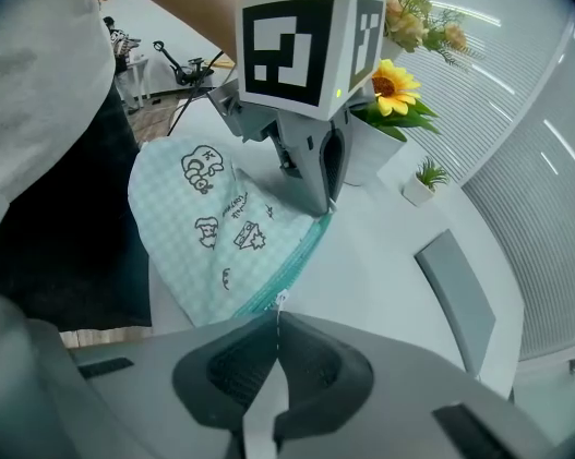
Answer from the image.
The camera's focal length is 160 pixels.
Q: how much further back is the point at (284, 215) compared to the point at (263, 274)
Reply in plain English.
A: 3.3 cm.
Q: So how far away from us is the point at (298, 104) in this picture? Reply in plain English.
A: Roughly 7.5 cm.
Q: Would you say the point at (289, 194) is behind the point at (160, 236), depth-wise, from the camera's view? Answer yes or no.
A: yes
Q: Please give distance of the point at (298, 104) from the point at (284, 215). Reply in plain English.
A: Close to 9.8 cm.
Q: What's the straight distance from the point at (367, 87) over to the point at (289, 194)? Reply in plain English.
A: That's roughly 14.1 cm.
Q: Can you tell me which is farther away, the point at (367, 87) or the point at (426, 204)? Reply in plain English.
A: The point at (426, 204) is more distant.
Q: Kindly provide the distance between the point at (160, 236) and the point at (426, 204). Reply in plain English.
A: Straight line: 45.1 cm.
